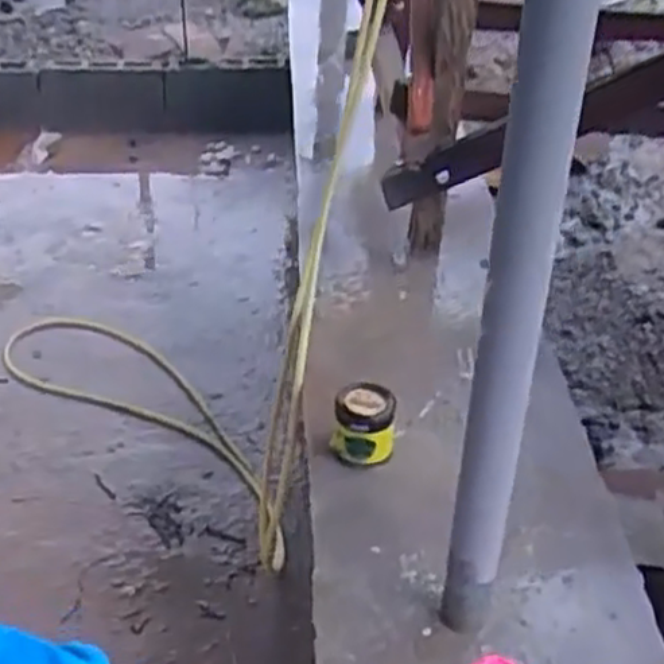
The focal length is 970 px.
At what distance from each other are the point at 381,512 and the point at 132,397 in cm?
99.7

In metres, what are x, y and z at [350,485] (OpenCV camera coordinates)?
(0.021, 0.184, 1.179)

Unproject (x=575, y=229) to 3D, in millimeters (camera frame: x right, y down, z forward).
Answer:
(547, -233, 2231)

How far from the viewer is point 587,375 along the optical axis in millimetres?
1825

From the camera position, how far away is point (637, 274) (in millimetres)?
2073

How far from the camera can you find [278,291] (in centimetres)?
234.1

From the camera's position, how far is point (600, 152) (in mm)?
2420

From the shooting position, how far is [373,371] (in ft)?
4.689

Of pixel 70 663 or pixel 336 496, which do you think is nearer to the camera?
pixel 70 663

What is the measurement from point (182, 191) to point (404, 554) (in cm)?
203.4

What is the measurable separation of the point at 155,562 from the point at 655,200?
4.883 feet

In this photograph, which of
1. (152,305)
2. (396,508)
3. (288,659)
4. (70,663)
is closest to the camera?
(70,663)

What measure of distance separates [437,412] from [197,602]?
0.607 meters

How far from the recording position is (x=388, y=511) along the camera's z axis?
111.5cm

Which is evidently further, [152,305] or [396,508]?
[152,305]

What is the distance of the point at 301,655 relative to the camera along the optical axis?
160.9 cm

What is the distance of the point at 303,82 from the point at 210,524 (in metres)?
1.205

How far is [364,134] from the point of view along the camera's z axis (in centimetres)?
197.1

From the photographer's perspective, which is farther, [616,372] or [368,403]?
[616,372]

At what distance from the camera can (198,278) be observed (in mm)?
2405

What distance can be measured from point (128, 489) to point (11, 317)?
614 mm

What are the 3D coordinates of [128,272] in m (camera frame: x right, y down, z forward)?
(-0.526, -0.153, 2.464)

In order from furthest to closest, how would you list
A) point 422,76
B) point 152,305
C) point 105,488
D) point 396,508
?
point 152,305
point 105,488
point 422,76
point 396,508
